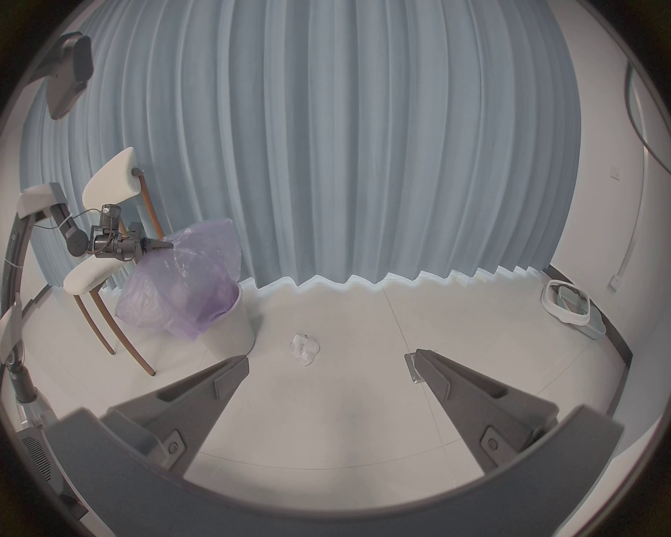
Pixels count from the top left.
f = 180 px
What's the camera-distance offset of the spot at (342, 365) beyond the spot at (383, 431)? Answer: about 0.189 m
What's the camera-distance offset of the spot at (480, 258) beyond the spot at (459, 346)? Answer: about 0.247 m
i need the depth for the spot at (483, 213) Answer: about 0.728 m
Which object lies further away from the lens, the spot at (428, 231) or the spot at (260, 396)? Answer: the spot at (428, 231)
distance from the spot at (342, 365) to the spot at (428, 231)? Answer: about 0.688 m
Please give distance of the spot at (383, 431) from the spot at (459, 346). Answer: about 0.444 m
